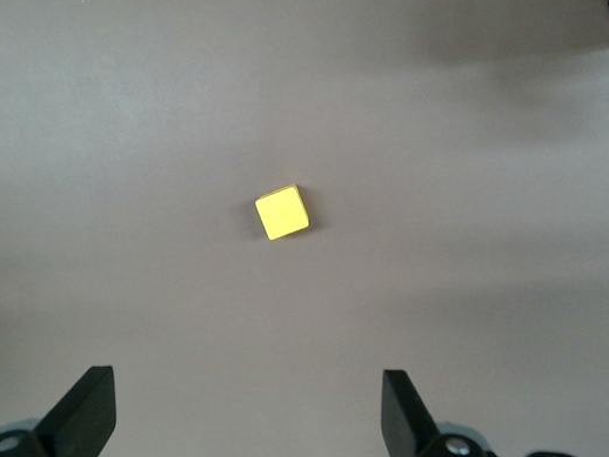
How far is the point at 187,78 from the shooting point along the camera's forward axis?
54.8cm

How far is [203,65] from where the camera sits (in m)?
0.545

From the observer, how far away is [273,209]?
526 mm

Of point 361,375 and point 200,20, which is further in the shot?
point 361,375

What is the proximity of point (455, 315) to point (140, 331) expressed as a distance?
41.6 cm

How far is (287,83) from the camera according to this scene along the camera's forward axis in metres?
0.547

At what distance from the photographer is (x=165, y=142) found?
0.563 m

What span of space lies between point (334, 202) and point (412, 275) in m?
0.135

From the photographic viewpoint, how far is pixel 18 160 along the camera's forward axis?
0.572 meters

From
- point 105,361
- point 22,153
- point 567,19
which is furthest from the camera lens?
point 105,361

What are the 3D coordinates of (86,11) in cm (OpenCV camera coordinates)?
(-26.9, -26.8, 53.7)

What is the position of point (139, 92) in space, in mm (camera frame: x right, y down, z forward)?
(-206, -171, 553)

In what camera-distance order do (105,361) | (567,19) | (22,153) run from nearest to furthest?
1. (567,19)
2. (22,153)
3. (105,361)

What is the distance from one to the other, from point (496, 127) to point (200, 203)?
0.374 m

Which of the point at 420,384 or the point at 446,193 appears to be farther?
the point at 420,384

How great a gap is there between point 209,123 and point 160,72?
0.088 m

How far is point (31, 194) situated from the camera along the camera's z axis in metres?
0.579

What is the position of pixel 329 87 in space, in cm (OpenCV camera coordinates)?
(3.0, -17.1, 54.7)

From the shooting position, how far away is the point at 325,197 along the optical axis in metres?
0.571

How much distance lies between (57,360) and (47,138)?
306 millimetres

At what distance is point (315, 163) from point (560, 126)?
0.293 meters

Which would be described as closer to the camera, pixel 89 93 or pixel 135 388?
pixel 89 93

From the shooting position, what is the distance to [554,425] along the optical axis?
614 millimetres
